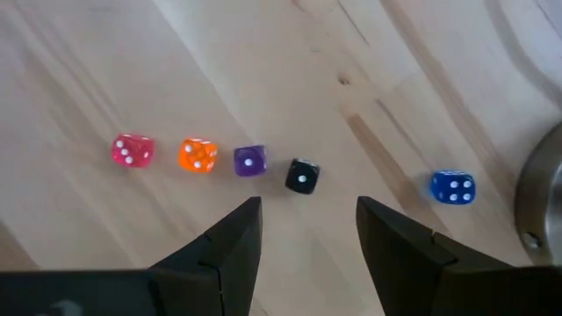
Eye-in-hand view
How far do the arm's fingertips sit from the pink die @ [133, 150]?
9 centimeters
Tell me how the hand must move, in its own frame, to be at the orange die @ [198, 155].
5 centimeters left, 1 centimeter up and 3 centimeters forward
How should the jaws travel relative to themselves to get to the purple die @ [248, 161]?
3 centimeters left, 1 centimeter up and 3 centimeters forward
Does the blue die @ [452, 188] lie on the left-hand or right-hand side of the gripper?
Right
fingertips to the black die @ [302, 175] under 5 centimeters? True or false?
True
